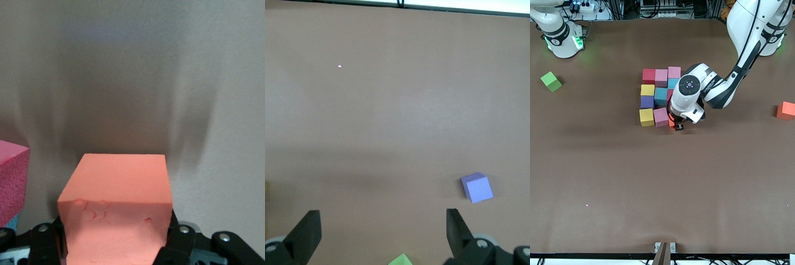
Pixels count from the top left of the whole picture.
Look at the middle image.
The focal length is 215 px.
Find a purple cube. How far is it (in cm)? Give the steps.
Location: (476, 187)
Endpoints: (472, 173), (481, 200)
Size in pixels = sqrt((481 - 472)^2 + (200 - 173)^2) = 28 px
Real size ≈ 7.4 cm
Depth = focal length * real size / size in pixels = 215 * 7.4 / 28 = 56.8 cm
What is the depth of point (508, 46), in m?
0.616
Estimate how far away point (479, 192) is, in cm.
57.5
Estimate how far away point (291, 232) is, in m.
0.117
